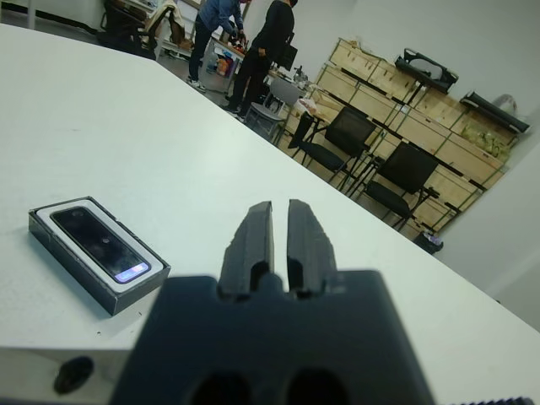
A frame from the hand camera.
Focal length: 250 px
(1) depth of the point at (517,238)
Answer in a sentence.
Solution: The picture puts the point at (517,238) at a depth of 2.13 meters.
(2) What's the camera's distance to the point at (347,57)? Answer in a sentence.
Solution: The point at (347,57) lies at roughly 3.11 meters from the camera.
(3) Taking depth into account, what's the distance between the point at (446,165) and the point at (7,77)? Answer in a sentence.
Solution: The Euclidean distance from the point at (446,165) to the point at (7,77) measures 3.35 meters.
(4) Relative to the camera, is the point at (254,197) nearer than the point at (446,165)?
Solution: yes
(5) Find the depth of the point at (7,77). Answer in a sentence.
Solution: Seen from the camera, the point at (7,77) lies at a depth of 0.35 meters.
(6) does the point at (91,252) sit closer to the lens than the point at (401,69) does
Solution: yes
